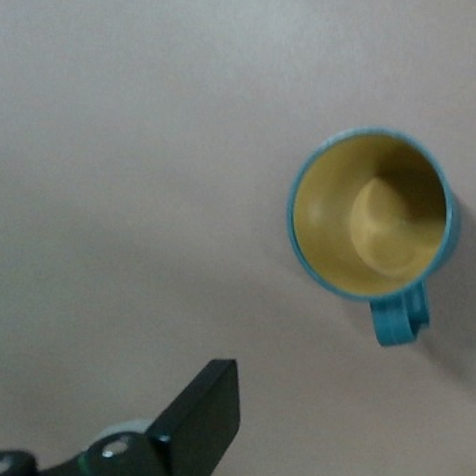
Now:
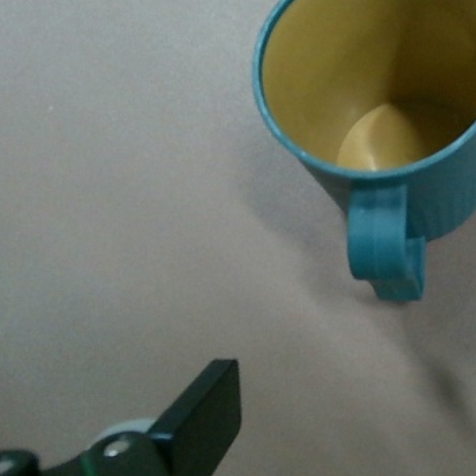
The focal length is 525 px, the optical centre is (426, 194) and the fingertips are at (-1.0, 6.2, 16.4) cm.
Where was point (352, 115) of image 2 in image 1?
[352, 197]
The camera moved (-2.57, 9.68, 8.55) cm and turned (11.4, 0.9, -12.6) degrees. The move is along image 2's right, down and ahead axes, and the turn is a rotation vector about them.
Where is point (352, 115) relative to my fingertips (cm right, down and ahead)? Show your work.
Match in image 1: (352, 197)
Lens distortion: small
With the camera's turn undone = (352, 197) rotated by (-11.4, -0.9, 12.6) degrees = (332, 285)
Shift in y = 285 - 115 = 170 px
Pixels from centre = 285 - 194 = 91 px
Depth = (focal length * move down - pixels from centre * move ahead) / shift = (525 * 9.68 - 91 * 8.55) / 170 = (5082 - 778.05) / 170 = 4303.95 / 170 = 25.3 cm
Right of the camera = (x - centre x) * depth / focal length = (352 - 426) * 25.3 / 525 = -3.6 cm
Down from the camera = (y - centre y) * depth / focal length = (115 - 194) * 25.3 / 525 = -3.8 cm
Offset = (right, down, depth) - fingertips = (-3.6, -3.8, 25.3) - (-1.0, 6.2, 16.4) = (-2.6, -10.0, 8.9) cm
Between the fingers? no
